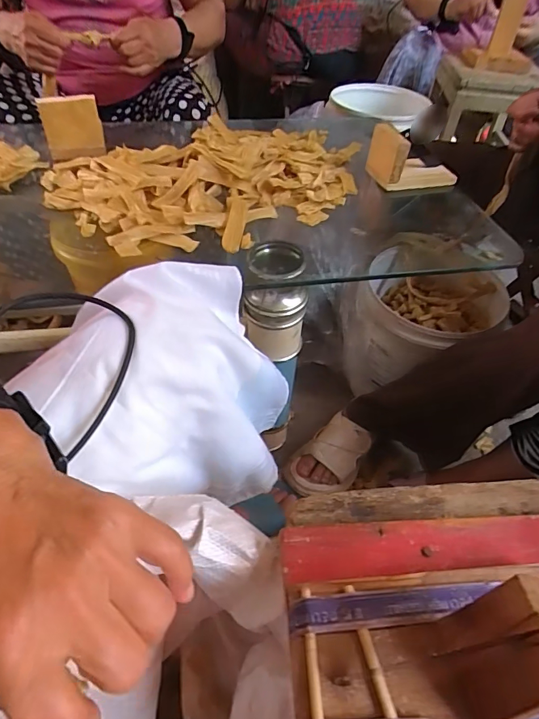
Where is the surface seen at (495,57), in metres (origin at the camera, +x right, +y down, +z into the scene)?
(0.571, -0.763, 1.072)

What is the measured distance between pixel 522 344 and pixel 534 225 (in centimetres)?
35.7

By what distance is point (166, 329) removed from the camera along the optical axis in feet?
1.16

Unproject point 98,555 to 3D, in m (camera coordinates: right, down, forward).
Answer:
(-0.077, 0.088, 0.190)

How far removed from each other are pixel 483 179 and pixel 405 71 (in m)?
0.66

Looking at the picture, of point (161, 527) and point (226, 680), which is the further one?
point (226, 680)

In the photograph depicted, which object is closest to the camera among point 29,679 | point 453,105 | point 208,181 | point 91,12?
point 29,679

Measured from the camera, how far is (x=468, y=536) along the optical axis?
293 millimetres

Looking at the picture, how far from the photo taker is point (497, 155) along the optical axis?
32.32 inches

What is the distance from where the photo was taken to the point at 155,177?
0.53 metres

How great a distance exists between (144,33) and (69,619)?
0.85 meters

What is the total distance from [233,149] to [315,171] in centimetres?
12.3

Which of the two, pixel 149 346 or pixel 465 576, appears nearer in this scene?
pixel 465 576

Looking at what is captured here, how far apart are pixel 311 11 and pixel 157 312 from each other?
162.9 centimetres

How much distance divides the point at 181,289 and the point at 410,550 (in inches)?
11.05

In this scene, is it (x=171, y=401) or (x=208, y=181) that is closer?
(x=171, y=401)

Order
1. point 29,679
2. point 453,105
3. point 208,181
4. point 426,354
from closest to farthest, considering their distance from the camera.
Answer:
point 29,679, point 208,181, point 426,354, point 453,105

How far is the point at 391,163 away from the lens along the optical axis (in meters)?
0.58

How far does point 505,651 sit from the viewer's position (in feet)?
0.64

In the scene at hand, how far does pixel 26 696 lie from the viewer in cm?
15.8

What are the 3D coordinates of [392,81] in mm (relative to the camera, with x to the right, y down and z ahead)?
(374, -846, 1290)

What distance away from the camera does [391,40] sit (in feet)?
5.57

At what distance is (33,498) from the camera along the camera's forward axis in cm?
20.2
